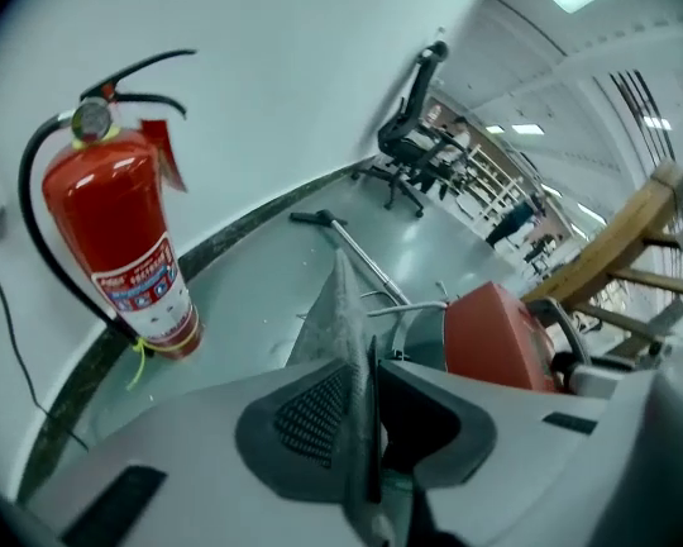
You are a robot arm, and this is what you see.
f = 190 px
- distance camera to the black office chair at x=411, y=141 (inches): 39.8
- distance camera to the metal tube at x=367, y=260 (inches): 28.2
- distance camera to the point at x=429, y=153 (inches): 39.5
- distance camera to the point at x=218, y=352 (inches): 15.0
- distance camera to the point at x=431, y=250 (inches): 48.2
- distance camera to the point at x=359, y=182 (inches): 55.4
